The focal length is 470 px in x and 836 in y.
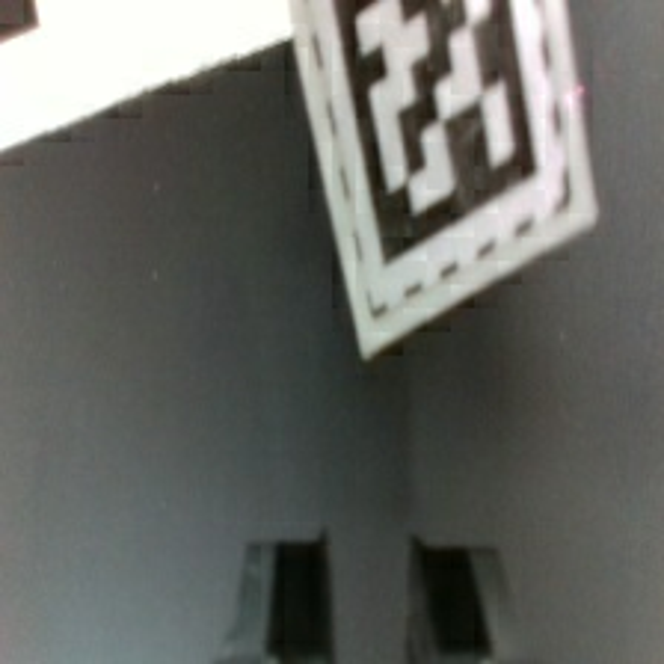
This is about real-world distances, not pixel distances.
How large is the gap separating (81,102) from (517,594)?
0.105 m

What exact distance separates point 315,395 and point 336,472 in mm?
10

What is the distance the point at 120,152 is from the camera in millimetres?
94

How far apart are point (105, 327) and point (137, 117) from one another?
0.086 feet

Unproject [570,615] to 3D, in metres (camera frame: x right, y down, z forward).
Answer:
(0.049, 0.034, 0.099)

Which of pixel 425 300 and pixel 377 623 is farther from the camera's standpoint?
pixel 377 623

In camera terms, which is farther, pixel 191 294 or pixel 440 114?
pixel 191 294

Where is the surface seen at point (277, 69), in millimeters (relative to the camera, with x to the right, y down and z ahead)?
(-11, -27, 89)

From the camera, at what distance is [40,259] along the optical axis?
0.322 feet

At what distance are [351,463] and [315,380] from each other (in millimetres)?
13

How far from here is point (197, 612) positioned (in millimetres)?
107

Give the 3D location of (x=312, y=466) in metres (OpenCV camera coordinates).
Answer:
(-0.005, 0.017, 0.099)

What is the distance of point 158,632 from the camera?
0.108 metres

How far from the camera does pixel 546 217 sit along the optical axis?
2.49 inches

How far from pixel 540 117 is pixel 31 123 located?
3.71 inches

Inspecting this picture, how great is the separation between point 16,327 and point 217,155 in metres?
0.050

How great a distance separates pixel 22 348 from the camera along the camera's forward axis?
3.99 inches

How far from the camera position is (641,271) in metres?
0.088

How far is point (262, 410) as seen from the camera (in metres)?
0.099

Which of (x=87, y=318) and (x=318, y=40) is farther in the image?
(x=87, y=318)

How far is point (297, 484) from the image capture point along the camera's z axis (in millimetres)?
100
